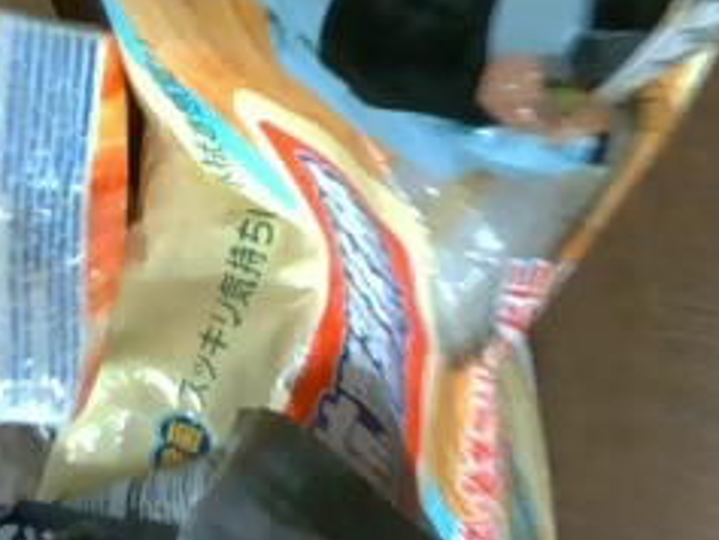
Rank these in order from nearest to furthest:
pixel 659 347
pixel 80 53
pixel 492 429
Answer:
pixel 492 429 → pixel 80 53 → pixel 659 347

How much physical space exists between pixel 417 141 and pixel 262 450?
3.04 inches

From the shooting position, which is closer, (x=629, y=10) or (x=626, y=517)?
(x=629, y=10)

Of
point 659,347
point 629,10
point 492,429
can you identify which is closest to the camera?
point 629,10

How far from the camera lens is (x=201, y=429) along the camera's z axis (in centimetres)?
21.5

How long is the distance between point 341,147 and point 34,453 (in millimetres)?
138

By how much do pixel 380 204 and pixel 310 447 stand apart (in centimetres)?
6.0

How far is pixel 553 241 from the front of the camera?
0.437 feet

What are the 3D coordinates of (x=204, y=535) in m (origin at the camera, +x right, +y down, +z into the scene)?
(-0.026, 0.046, 0.179)

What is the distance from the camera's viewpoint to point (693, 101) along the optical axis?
188 millimetres

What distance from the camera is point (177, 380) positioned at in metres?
0.213

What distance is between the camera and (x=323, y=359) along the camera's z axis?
201 millimetres

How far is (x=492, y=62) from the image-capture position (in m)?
0.123

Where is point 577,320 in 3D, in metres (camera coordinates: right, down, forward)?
(0.048, 0.011, 0.211)

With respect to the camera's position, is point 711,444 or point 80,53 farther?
point 711,444

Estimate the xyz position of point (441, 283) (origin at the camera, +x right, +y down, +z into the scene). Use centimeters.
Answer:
(1.2, 0.2, 13.4)

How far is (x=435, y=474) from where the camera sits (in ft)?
0.534

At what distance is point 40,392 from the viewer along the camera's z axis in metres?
0.186

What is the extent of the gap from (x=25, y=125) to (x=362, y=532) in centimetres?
9.3

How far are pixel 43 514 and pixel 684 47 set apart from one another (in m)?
0.168

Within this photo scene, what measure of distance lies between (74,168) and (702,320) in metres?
0.128

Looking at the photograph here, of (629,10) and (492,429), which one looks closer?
(629,10)

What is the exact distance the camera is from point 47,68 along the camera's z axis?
179 mm
